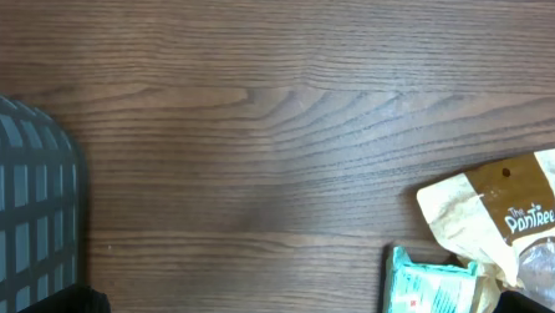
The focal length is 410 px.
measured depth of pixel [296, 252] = 13.7 inches
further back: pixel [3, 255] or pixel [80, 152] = Pixel [80, 152]
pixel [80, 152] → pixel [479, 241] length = 12.7 inches
